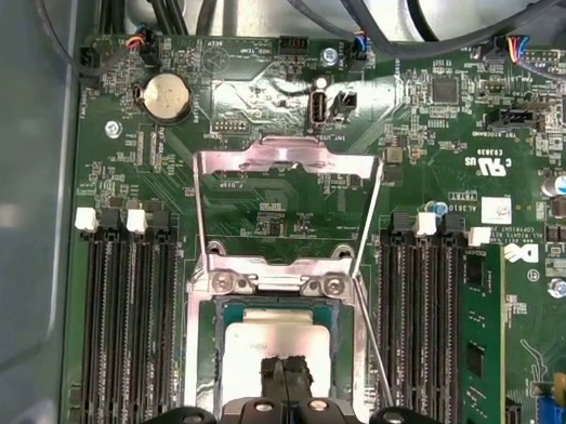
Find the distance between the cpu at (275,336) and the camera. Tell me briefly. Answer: Depth: 175 millimeters.
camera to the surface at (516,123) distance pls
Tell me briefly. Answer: The surface at (516,123) sits about 190 millimeters away.
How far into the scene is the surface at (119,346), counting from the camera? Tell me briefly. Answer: Estimated at 177 millimeters.
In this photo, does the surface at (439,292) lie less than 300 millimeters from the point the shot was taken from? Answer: yes
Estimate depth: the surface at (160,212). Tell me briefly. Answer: 167 millimeters.
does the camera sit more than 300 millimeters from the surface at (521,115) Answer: no
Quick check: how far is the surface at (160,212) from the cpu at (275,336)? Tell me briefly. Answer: My estimate is 68 millimeters.
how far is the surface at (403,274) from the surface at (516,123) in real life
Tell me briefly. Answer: They're about 82 millimeters apart.
